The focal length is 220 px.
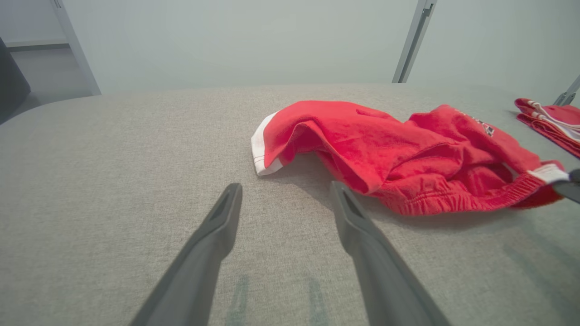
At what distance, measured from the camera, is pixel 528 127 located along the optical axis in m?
0.346

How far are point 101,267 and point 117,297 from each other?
0.087ft

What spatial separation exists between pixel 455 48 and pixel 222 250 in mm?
1022

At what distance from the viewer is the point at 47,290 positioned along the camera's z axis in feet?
0.446

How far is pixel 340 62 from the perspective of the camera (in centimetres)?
72.8

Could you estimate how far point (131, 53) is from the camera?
1.913 ft

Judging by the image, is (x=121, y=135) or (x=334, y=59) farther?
(x=334, y=59)

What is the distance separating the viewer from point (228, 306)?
0.141 metres

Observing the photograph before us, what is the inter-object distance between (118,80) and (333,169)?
70.8 centimetres

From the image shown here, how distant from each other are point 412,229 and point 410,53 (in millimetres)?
779

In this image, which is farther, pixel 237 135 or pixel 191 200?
pixel 237 135

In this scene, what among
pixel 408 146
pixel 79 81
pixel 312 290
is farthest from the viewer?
pixel 79 81

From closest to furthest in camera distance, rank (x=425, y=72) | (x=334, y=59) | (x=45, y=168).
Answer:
1. (x=45, y=168)
2. (x=334, y=59)
3. (x=425, y=72)

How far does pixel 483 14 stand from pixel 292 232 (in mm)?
999

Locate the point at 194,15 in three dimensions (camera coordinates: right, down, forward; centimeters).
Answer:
(-23.6, -35.9, 55.3)

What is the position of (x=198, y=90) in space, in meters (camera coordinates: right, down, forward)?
(-0.155, -0.115, 0.384)

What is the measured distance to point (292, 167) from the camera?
23.0 centimetres

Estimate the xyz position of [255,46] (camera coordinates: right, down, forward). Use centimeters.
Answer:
(-9.3, -31.8, 63.9)

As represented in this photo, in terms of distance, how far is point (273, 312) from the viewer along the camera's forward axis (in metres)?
0.141

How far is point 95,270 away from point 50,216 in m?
0.075

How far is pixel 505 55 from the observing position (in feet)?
2.674

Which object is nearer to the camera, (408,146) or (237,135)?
(408,146)

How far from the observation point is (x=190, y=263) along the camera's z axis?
67mm
